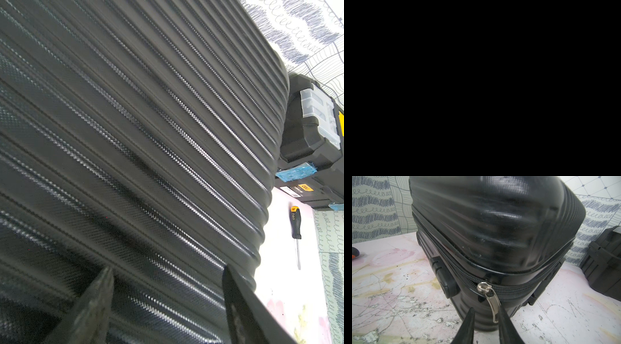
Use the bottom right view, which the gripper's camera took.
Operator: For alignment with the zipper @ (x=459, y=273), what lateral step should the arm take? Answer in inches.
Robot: About 1.2 inches left.
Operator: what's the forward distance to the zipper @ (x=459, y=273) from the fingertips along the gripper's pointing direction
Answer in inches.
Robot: 1.1 inches along the approach axis.
